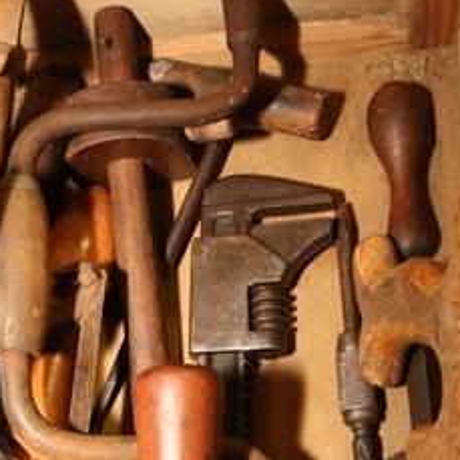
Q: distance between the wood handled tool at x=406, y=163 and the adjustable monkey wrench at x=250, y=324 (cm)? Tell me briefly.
Looks like 10.7 cm.
